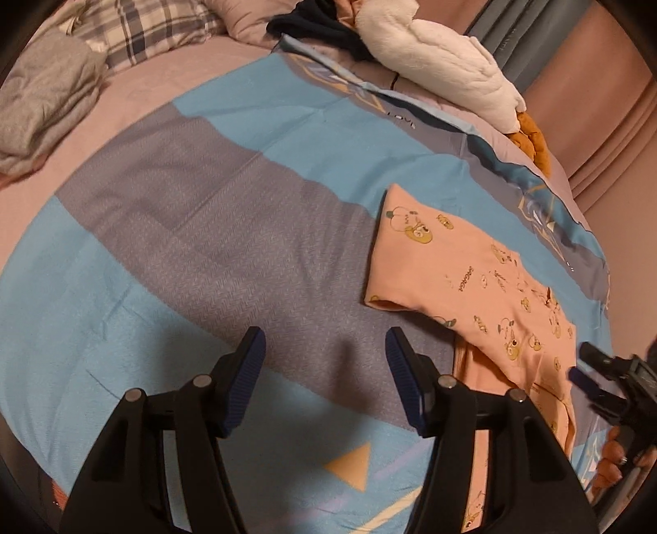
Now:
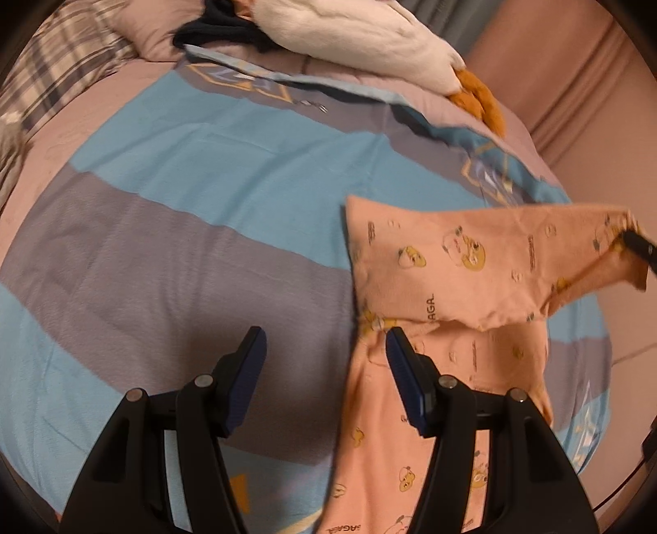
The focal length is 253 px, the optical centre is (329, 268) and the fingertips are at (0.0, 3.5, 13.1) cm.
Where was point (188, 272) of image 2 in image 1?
[324, 237]
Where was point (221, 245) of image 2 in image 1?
[356, 220]
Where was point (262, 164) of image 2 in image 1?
[377, 161]
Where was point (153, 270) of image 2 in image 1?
[285, 226]
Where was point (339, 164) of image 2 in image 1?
[435, 179]
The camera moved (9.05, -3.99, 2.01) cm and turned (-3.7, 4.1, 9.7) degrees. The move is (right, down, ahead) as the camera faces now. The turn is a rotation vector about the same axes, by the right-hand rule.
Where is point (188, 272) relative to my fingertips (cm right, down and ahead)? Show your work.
Same point in image 1: (324, 237)
Lens distortion: too large to triangulate
Depth by eye ≈ 18.2 cm
Right of the camera ≈ -11.4 cm
Down from the camera ≈ 0.3 cm
Offset = (right, down, depth) - fingertips = (-11.4, 0.3, 18.2) - (0.0, 3.5, 13.1) = (-11.4, -3.2, 5.1) cm
Between the fingers? no
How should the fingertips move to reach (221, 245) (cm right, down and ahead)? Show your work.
Same point in image 1: (356, 220)
Lens distortion: too large to triangulate
Depth by eye ≈ 20.3 cm
Right of the camera ≈ -9.3 cm
Down from the camera ≈ -2.1 cm
Offset = (right, down, depth) - fingertips = (-9.3, -2.1, 20.3) - (0.0, 3.5, 13.1) = (-9.3, -5.6, 7.2) cm
Between the fingers? no
